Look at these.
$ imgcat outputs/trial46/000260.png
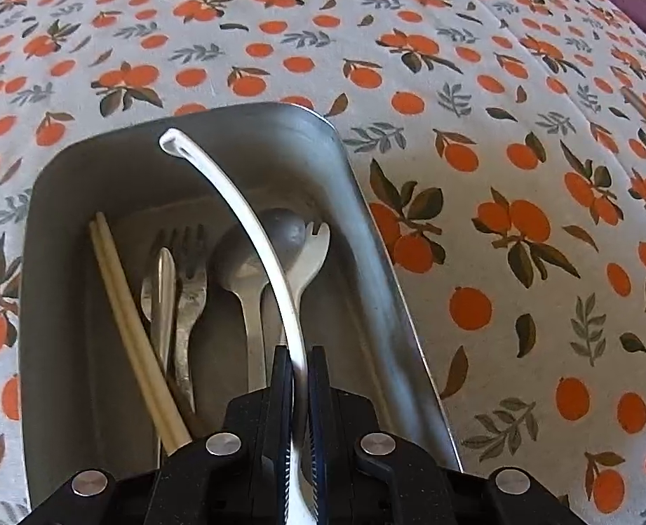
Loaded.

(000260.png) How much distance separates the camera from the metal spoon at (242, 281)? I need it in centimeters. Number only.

16.9

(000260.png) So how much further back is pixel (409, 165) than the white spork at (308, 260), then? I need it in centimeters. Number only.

5.9

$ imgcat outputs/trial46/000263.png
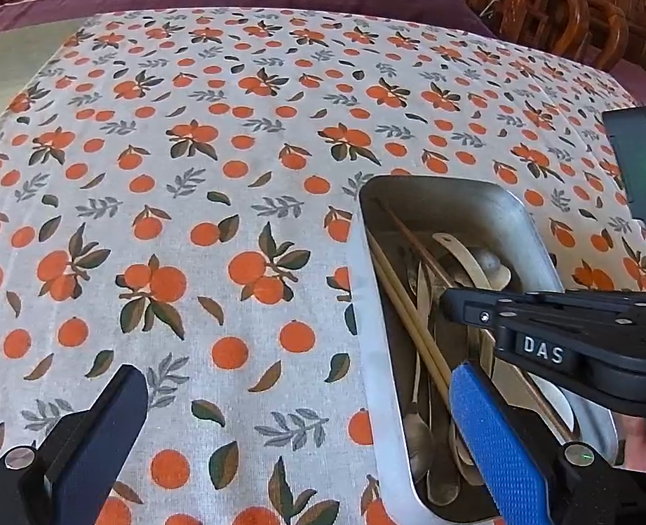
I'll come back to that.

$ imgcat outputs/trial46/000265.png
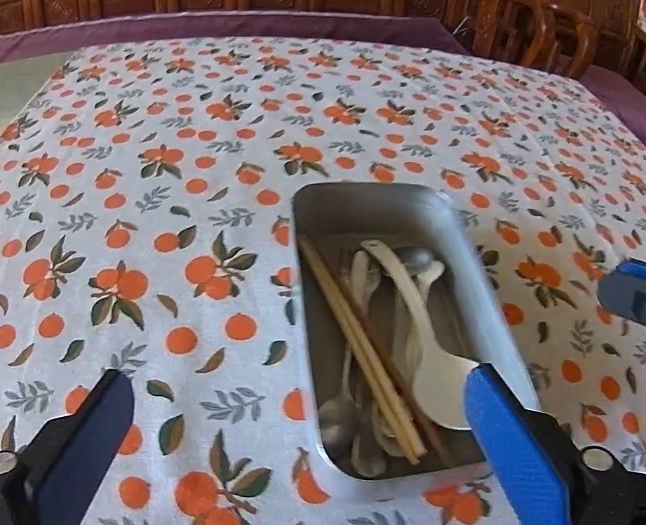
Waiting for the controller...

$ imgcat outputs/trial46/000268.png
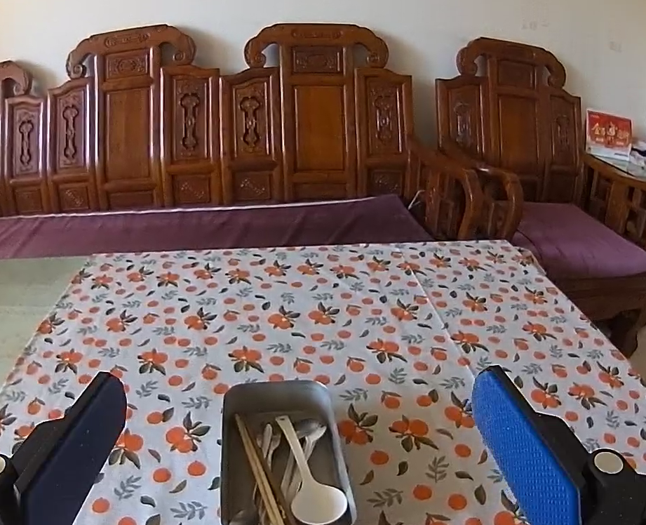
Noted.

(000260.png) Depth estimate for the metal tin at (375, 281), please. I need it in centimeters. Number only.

14.9

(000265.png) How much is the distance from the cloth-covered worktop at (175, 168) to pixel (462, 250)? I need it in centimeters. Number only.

27.3

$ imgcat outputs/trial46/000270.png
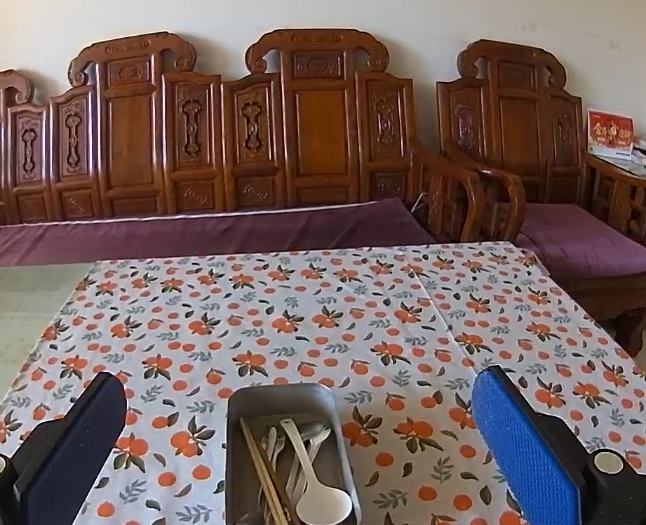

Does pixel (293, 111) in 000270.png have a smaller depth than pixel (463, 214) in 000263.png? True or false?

false

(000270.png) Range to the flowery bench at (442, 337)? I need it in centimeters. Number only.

67.0

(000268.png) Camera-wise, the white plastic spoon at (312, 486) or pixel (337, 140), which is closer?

white plastic spoon at (312, 486)

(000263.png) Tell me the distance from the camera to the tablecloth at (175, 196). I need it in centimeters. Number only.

31.4

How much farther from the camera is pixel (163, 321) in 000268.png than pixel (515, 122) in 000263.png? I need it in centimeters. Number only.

22.0

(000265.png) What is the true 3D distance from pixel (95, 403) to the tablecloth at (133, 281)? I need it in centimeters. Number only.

22.6

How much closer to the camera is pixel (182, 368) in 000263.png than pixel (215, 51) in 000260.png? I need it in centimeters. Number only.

3.7

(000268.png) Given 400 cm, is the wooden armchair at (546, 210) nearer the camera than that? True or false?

true

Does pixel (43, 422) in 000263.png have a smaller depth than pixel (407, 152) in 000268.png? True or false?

true

